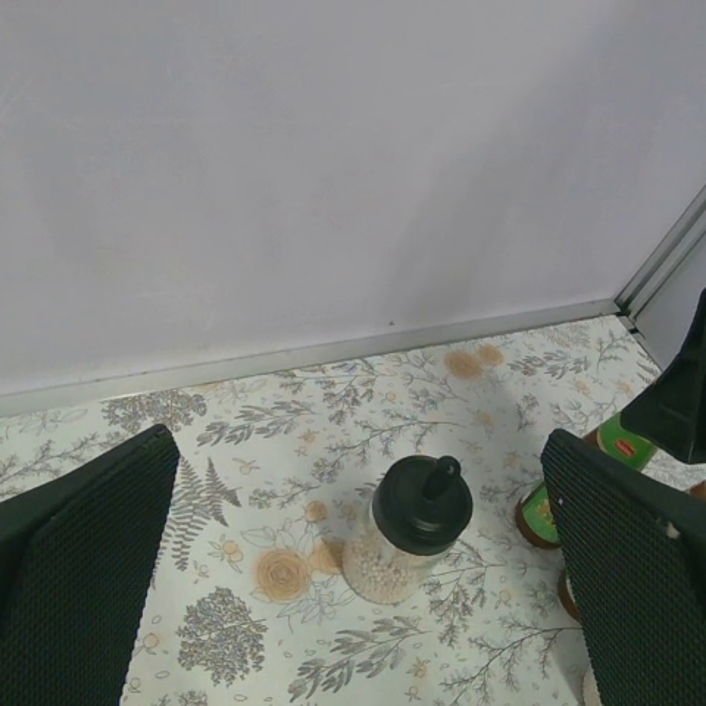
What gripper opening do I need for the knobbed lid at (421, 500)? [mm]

64 mm

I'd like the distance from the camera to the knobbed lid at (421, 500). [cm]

40 cm

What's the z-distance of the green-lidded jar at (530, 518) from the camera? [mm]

527 mm

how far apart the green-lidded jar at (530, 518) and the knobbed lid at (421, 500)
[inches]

7 in

